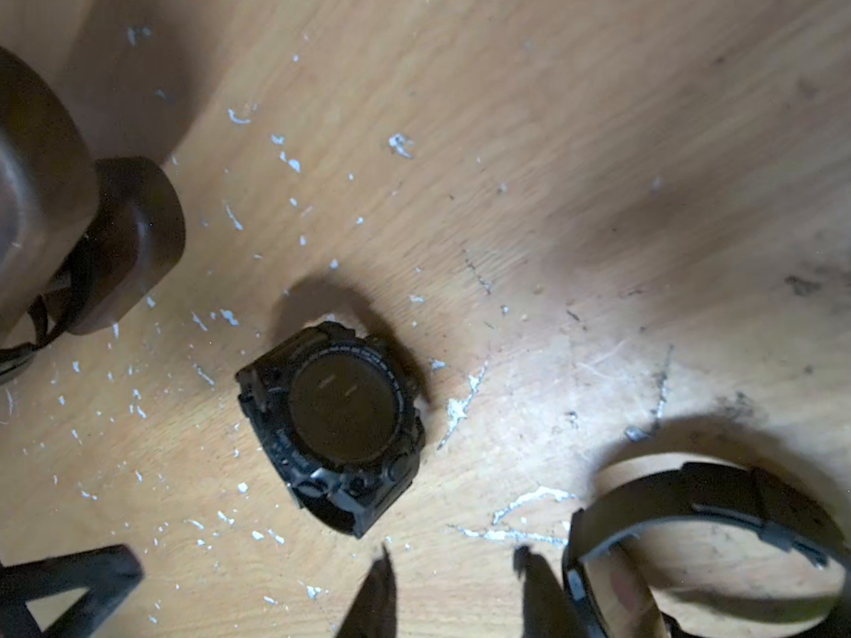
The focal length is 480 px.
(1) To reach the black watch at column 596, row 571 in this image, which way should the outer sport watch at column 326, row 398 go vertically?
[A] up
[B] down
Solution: [B] down
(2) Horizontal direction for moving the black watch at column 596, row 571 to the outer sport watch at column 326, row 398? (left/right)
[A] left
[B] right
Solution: [A] left
